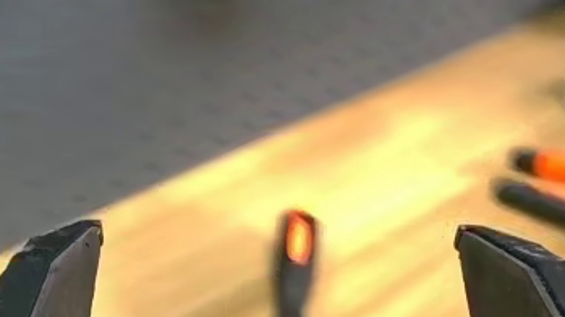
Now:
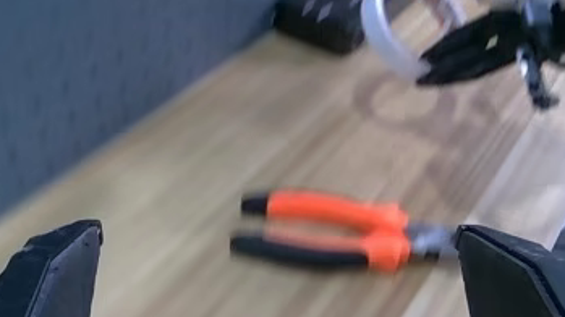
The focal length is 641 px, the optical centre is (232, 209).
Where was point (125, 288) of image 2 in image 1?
[385, 208]
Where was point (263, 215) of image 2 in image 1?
[528, 171]
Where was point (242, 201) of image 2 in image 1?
[509, 155]
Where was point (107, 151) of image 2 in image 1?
[384, 91]
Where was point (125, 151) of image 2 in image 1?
[401, 93]
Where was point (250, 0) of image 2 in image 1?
out of view
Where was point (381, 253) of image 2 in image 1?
out of view
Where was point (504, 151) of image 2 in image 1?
out of view
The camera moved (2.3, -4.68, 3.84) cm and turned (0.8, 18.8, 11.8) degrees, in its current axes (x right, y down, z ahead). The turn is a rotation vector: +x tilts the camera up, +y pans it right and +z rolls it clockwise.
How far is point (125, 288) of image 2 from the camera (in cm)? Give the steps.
Same point in image 1: (385, 208)
Lens distortion: small
Without the rotation = (385, 208) rotated by (-0.8, -18.8, -11.8) degrees = (171, 208)
Shift in y = 208 - 288 = -80 px
Pixels from centre = 208 - 209 = -1 px
Depth = (focal length * move down - pixels from centre * move ahead) / shift = (641 * (-4.68) - (-1) * 3.84) / (-80) = (-2999.88 - (-3.84)) / (-80) = -2996.04 / (-80) = 37.5 cm
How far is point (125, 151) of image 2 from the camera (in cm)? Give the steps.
Same point in image 1: (401, 93)
Lens distortion: small
Without the rotation = (401, 93) rotated by (-0.8, -18.8, -11.8) degrees = (163, 95)
Shift in y = 95 - 151 = -56 px
Pixels from centre = 95 - 209 = -114 px
Depth = (focal length * move down - pixels from centre * move ahead) / shift = (641 * (-4.68) - (-114) * 3.84) / (-56) = (-2999.88 - (-437.76)) / (-56) = -2562.12 / (-56) = 45.8 cm
